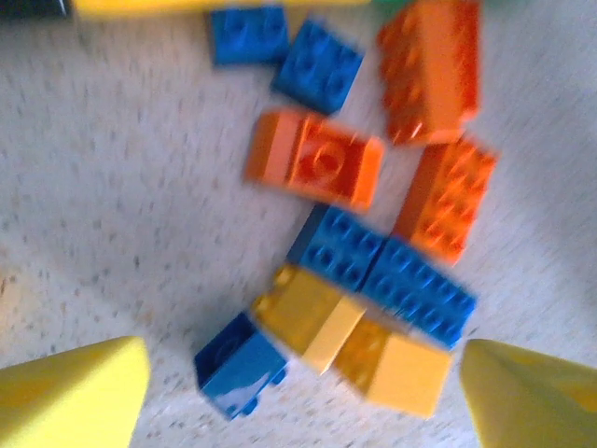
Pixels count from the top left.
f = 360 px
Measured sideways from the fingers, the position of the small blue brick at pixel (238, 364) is 2.5 cm to the left.
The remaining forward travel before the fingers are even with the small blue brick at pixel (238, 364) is 3.1 cm.
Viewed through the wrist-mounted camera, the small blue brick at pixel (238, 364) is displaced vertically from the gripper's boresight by 3.8 cm down.
